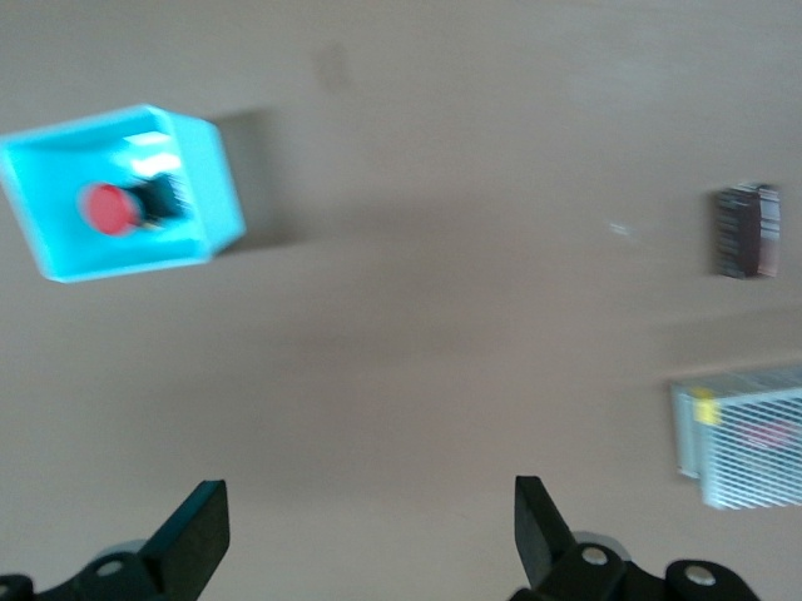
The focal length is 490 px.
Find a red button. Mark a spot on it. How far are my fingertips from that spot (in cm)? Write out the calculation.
Where the fingertips would meet: pixel (374, 489), depth: about 16.4 cm
Red button: pixel (113, 212), depth: about 35.1 cm
Ahead = object depth - fingertip depth = 35.1 - 16.4 = 18.7 cm
Right of the fingertips: about -20.2 cm
Down from the fingertips: about -13.0 cm
Distance = sqrt(ahead^2 + right^2 + down^2) = sqrt(18.7^2 + (-20.2)^2 + (-13.0)^2) = 30.4 cm
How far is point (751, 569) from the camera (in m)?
0.45
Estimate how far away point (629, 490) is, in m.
0.44
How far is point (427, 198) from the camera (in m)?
0.38
